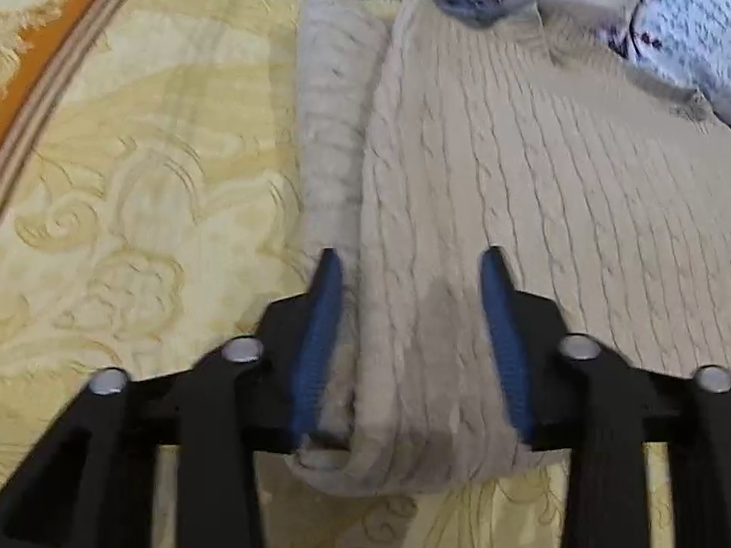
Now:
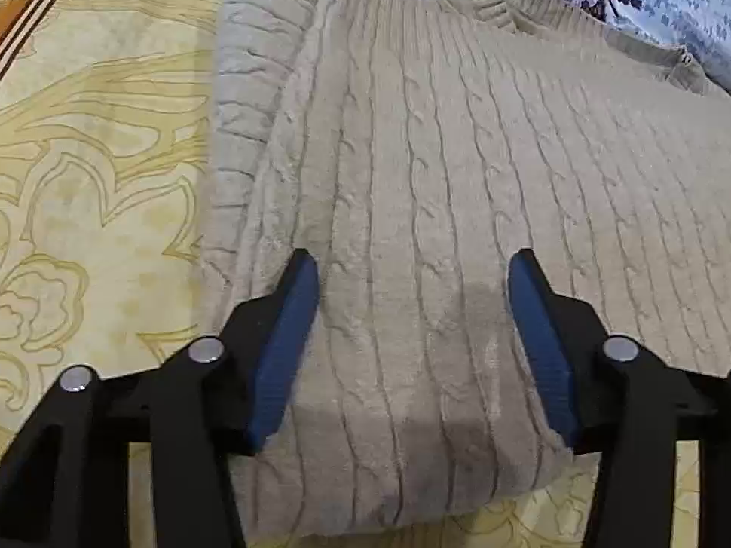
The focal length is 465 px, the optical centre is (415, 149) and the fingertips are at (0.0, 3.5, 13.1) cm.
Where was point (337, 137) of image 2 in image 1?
[419, 146]
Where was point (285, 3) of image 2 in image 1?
[362, 28]
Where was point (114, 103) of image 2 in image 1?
[196, 106]
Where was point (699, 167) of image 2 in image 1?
[704, 193]
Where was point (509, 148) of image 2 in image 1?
[551, 163]
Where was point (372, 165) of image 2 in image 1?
[448, 171]
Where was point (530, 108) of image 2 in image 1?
[566, 131]
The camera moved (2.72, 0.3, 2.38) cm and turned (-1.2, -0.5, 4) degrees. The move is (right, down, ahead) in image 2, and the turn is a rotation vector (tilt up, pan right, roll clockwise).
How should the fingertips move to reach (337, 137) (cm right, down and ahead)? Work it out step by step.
In image 1: (419, 146)
Lens distortion: small
With the camera's turn undone = (419, 146) rotated by (1.2, 0.5, -4) degrees = (422, 136)
Shift in x = 422 - 337 = 85 px
Pixels from centre = 422 - 415 = 7 px
Depth = (focal length * move right - pixels from centre * move ahead) / shift = (465 * 2.72 - 7 * 2.38) / 85 = (1264.8 - 16.66) / 85 = 1248.14 / 85 = 14.7 cm
Right of the camera = (x - centre x) * depth / focal length = (337 - 415) * 14.7 / 465 = -2.5 cm
Down from the camera = (y - centre y) * depth / focal length = (137 - 149) * 14.7 / 465 = -0.4 cm
Offset = (right, down, depth) - fingertips = (-2.5, -0.4, 14.7) - (0.0, 3.5, 13.1) = (-2.5, -3.9, 1.6) cm
If I closed now, would that point be between the fingertips? no
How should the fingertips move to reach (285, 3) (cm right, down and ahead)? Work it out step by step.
In image 1: (362, 28)
Lens distortion: too large to triangulate
Depth by eye ~ 17.6 cm
Right of the camera ~ -5.2 cm
Down from the camera ~ -5.9 cm
Offset = (right, down, depth) - fingertips = (-5.2, -5.9, 17.6) - (0.0, 3.5, 13.1) = (-5.2, -9.4, 4.5) cm
If I closed now, would that point be between the fingertips? no
